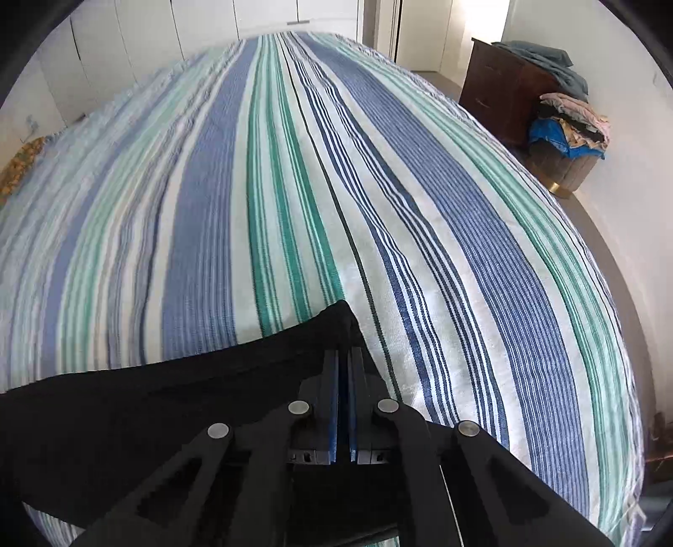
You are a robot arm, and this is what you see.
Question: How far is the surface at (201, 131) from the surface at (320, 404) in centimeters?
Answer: 28.9

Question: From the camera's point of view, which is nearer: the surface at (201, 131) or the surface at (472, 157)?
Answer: surface at (472, 157)

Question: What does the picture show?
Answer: A black gripper is over a bed with a blue, green and white striped cover, with a black cloth lying on it.

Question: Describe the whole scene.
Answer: A bed with a striped cover in blue, green and white fills most of the view, and a piece of black fabric lies on it near the gripper. Behind it to the right are a dark brown wooden cabinet and a pile of folded fabrics against a white wall. White panels and a doorway are visible at the back of the room.

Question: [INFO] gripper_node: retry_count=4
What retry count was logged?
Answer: The logged retry count is 4.

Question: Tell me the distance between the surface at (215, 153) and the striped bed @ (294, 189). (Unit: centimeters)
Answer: 10.0

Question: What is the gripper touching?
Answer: A black cloth, it appears.

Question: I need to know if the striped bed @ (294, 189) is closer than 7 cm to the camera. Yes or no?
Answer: no

